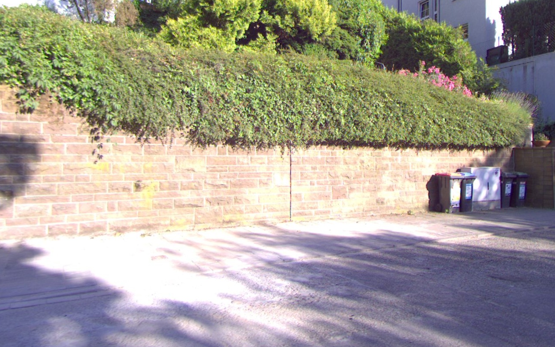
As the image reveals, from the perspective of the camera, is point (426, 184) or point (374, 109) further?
point (426, 184)

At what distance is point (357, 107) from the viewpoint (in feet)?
30.2

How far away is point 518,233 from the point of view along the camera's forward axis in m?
7.64

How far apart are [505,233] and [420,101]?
11.8 feet

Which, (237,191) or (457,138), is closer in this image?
(237,191)

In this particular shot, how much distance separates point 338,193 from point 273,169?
5.48 feet

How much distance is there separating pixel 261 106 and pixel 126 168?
2671 millimetres

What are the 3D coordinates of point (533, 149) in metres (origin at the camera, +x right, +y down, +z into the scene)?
(7.06, -0.62, 11.52)

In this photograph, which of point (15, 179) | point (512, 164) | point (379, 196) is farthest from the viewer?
point (512, 164)

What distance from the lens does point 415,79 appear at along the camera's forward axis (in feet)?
35.8

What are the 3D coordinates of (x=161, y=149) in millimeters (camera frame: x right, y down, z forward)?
(-2031, -409, 7500)

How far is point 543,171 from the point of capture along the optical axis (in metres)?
11.4

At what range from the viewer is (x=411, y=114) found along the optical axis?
9754mm

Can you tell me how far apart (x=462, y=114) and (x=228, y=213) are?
21.1ft

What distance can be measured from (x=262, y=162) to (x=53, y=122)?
3.66 meters

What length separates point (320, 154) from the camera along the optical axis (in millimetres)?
9065

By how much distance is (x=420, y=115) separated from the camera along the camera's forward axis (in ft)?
32.4

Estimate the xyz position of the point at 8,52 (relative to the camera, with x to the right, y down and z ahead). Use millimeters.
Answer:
(-3994, -1735, 6351)

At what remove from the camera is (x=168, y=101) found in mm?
7416

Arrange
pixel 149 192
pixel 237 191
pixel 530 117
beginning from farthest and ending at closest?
1. pixel 530 117
2. pixel 237 191
3. pixel 149 192

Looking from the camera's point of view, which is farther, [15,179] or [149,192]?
[149,192]

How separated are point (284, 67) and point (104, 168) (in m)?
3.89

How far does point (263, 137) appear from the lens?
8.24 metres
